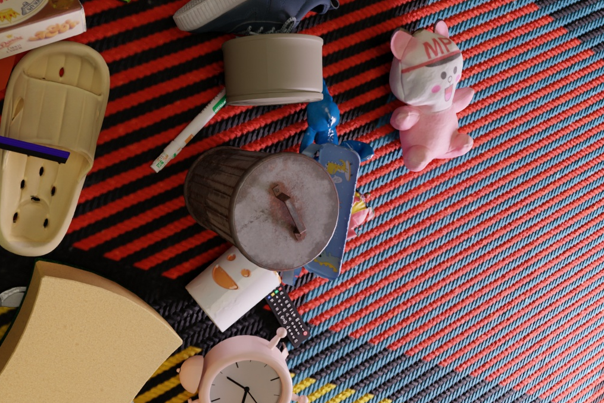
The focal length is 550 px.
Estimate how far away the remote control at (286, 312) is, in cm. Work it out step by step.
Edges: (272, 290), (303, 341)
Real span parallel to the image plane ≈ 8.9 cm
Apparent span = √((303 - 272)² + (341 - 290)²) = 60 px
Depth = focal length × real span / apparent span = 550 × 8.9 / 60 = 81.6 cm
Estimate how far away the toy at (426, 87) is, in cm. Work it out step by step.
Edges: (403, 29), (445, 158)
Real span parallel to the image plane ≈ 20.5 cm
Apparent span = √((445 - 403)² + (158 - 29)²) = 136 px
Depth = focal length × real span / apparent span = 550 × 20.5 / 136 = 82.9 cm
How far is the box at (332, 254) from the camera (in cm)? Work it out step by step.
Edges: (316, 144), (292, 285)
Real span parallel to the image plane ≈ 19.7 cm
Apparent span = √((316 - 292)² + (285 - 144)²) = 143 px
Depth = focal length × real span / apparent span = 550 × 19.7 / 143 = 75.8 cm
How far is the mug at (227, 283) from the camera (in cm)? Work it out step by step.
Edges: (213, 323), (276, 272)
Real span parallel to the image plane ≈ 11.1 cm
Apparent span = √((276 - 213)² + (323 - 272)²) = 81 px
Depth = focal length × real span / apparent span = 550 × 11.1 / 81 = 75.4 cm
